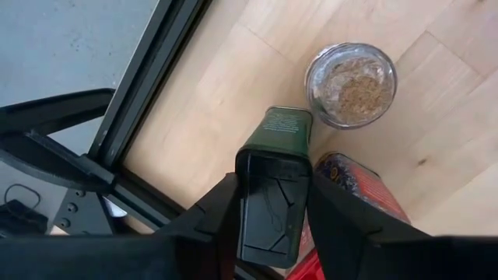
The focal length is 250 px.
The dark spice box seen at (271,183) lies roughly 10 millimeters from the fingertips.
